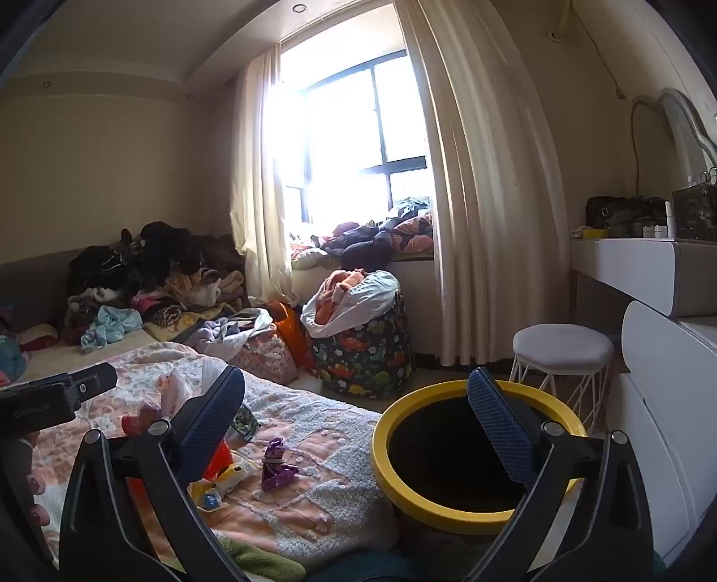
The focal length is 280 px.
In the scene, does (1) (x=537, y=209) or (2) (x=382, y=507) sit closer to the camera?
(2) (x=382, y=507)

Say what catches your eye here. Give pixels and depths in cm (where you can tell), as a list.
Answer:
- yellow-rimmed black bin (471, 441): 36.9 cm
- white dresser (663, 403)
- white stool (563, 349): 59.8 cm
- yellow wrapper (224, 481): 22.2 cm
- purple wrapper (276, 466): 26.7 cm

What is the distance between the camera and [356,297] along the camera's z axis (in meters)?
1.213

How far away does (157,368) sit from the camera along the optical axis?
583 millimetres

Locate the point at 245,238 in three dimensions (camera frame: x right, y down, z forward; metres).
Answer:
(-0.876, -0.436, 2.009)

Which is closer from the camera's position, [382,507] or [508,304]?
[382,507]

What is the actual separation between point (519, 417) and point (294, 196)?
2.799 metres

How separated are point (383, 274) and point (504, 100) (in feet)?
3.613

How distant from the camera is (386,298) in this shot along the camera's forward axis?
124.3cm

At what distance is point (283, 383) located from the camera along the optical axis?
1526 mm

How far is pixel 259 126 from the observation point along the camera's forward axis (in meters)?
1.675

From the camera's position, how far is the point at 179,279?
1.518 meters

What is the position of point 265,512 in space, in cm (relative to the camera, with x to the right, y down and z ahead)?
(-9.3, 22.2, 20.2)

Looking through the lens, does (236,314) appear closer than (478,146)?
No

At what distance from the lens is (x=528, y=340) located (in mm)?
725

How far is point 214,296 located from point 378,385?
3.995 ft

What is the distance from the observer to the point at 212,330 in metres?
1.394

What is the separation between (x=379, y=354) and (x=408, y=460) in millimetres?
905
